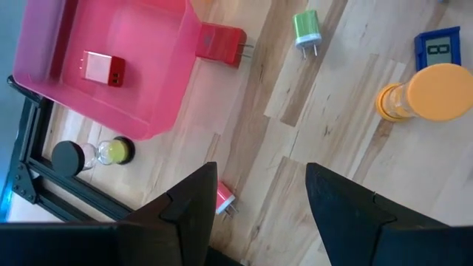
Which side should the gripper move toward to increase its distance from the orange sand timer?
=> left
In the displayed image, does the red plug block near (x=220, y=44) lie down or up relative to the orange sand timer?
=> up
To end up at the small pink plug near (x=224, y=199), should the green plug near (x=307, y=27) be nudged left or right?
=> left
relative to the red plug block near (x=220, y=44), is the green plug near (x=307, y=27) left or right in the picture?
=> right
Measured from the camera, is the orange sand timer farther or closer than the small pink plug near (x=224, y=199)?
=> closer
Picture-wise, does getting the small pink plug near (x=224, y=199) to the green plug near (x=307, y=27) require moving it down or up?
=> up
